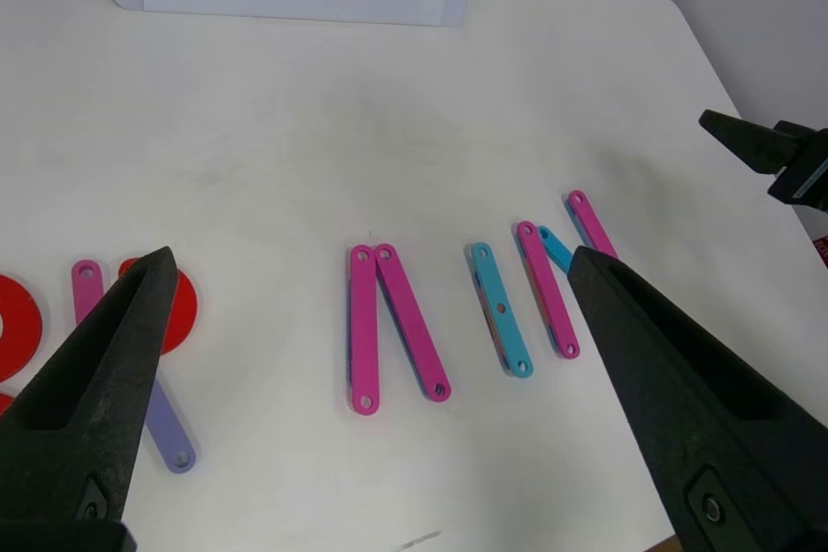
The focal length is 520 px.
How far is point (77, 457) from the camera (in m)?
0.072
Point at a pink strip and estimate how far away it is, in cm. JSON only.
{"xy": [540, 273], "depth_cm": 45.6}
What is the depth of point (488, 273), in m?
0.438
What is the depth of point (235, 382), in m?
0.349
